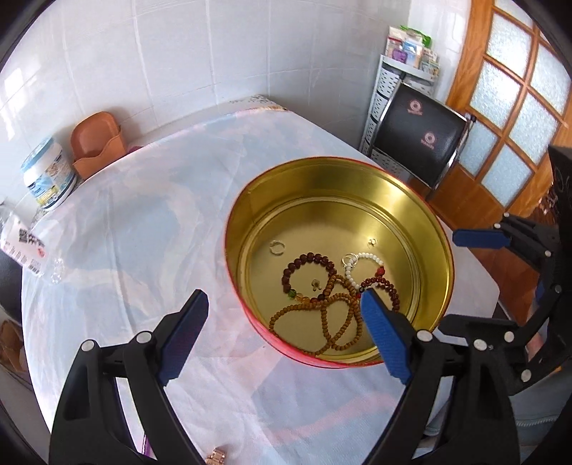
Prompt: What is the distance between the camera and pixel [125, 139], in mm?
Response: The depth is 472 mm.

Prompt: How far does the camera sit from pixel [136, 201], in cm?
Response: Somewhere near 34.8 cm.

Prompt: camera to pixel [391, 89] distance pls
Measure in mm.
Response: I'd estimate 797 mm.

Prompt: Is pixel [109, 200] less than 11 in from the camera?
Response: No

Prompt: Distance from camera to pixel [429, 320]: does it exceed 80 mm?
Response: Yes

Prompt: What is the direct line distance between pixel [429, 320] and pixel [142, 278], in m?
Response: Around 0.374 m, point to point.

